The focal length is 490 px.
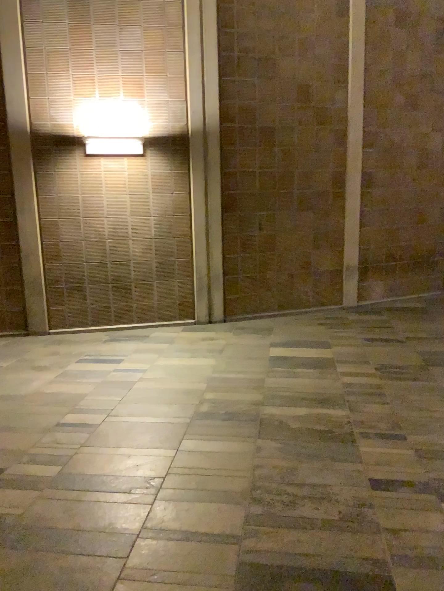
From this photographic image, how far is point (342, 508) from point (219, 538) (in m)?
0.60

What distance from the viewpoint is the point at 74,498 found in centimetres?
242

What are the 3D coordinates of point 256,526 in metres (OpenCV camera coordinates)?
(0.16, 1.06, 2.18)

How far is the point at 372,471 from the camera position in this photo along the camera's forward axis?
259 cm

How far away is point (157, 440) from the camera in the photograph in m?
3.00

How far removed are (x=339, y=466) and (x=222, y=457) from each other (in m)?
0.65

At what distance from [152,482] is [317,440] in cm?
101

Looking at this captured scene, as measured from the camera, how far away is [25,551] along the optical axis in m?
2.06

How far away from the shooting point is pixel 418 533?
6.94 ft

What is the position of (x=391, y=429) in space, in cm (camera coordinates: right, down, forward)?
(106, 87, 305)

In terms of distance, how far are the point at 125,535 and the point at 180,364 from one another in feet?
7.60

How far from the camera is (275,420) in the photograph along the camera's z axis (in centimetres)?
325

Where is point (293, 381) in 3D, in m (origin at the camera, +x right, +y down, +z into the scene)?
(0.58, 0.74, 3.95)

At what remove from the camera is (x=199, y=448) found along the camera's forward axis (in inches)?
114

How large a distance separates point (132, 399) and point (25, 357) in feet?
5.12

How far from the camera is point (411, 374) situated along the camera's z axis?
13.2 ft

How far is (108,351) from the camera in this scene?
4852 millimetres
